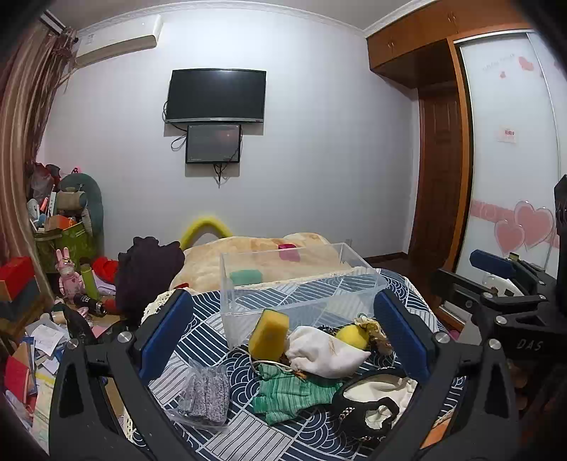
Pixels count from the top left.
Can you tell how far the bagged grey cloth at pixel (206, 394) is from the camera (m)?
0.185 m
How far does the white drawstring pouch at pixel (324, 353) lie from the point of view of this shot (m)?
0.225 m
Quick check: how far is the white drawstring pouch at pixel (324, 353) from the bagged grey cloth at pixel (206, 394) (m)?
0.149 m
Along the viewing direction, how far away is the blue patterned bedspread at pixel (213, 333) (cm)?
29.7 cm
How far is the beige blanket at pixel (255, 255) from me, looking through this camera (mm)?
404 mm
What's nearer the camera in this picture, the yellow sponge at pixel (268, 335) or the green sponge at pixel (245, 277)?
the yellow sponge
